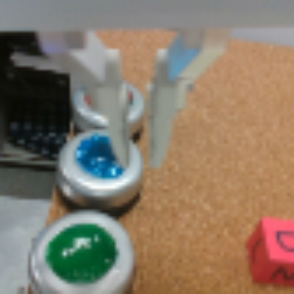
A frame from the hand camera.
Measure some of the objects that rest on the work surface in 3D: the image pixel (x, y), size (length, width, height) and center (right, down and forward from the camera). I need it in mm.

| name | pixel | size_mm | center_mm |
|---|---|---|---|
| round silver tin | [78, 187] | [66, 59, 45] | [-37, 25, 300] |

